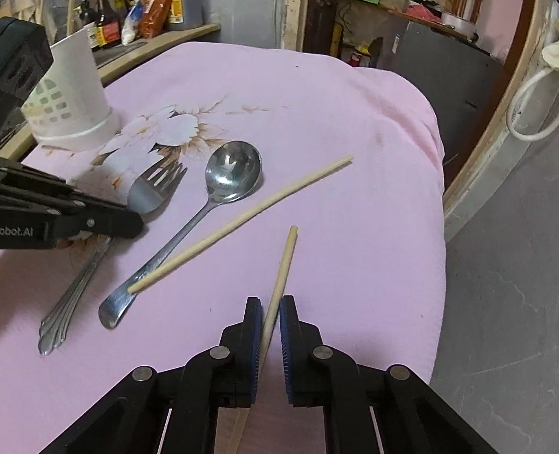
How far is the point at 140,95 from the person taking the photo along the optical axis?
0.257 metres

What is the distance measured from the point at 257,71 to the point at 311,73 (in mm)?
72

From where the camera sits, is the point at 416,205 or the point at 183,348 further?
the point at 416,205

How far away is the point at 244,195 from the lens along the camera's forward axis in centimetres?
16.6

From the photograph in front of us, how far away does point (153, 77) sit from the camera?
28.9 centimetres

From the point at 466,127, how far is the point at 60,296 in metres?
1.351

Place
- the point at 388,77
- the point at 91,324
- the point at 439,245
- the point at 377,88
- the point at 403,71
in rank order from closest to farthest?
the point at 91,324 < the point at 439,245 < the point at 377,88 < the point at 388,77 < the point at 403,71

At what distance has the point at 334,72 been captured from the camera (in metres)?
0.297

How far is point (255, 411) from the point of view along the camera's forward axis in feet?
0.307

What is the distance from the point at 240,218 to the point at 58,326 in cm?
14.2

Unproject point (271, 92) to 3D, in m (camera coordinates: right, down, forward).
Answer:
(-0.007, -0.153, 0.256)

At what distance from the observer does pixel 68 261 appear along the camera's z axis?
12.6 cm

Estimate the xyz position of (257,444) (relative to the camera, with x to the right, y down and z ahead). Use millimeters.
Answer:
(-9, 101, 84)

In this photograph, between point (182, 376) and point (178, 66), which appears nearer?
point (182, 376)

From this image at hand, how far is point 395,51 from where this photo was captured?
2.516 ft

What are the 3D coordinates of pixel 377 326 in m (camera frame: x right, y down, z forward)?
(0.053, 0.053, 0.119)

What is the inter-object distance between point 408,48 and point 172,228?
1077 mm

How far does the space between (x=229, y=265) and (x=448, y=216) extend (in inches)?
38.85

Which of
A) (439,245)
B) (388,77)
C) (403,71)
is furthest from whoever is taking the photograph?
(403,71)

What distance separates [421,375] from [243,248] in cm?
12.9

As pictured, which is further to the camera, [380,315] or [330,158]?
[330,158]

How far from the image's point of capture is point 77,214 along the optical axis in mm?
97

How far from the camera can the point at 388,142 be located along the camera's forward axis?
0.212m
